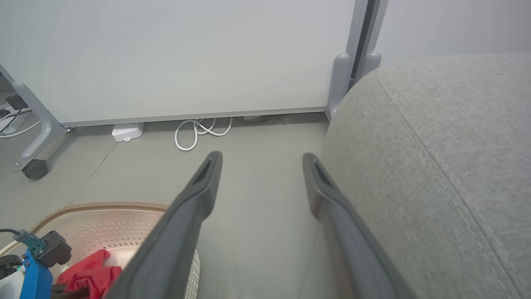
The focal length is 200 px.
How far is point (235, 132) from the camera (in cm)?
69.7
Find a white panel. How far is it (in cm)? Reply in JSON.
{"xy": [187, 54], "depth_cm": 51.9}
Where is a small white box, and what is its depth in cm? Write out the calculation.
Position in the image: (127, 132)
Edge pixels: (111, 134), (142, 131)
Size in pixels = √((142 − 111)² + (134 − 131)²) = 31 px
True size ≈ 10.2 cm
Depth = focal length × true size ÷ size in pixels = 200 × 10.2 ÷ 31 = 65.8 cm
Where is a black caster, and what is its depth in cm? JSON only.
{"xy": [35, 169], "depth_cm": 59.2}
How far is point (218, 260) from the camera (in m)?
0.422
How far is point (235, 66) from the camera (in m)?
0.542
